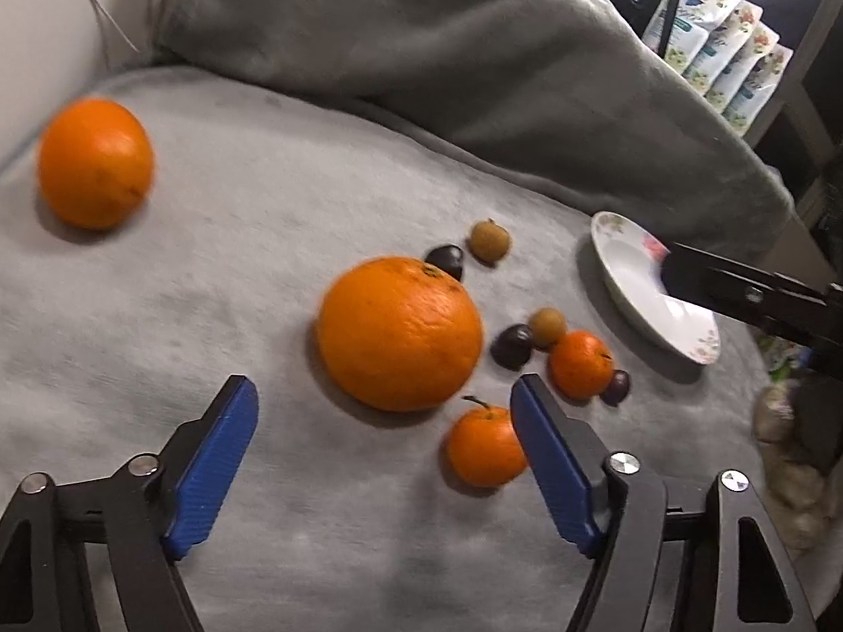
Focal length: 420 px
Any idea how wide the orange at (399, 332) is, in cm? ~6.7 cm
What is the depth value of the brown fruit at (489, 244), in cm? ~27.1 cm
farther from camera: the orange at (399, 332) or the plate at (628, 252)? The plate
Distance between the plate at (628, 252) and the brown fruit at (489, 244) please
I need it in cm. ~20.1 cm
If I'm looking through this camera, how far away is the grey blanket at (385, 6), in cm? ~28.5 cm
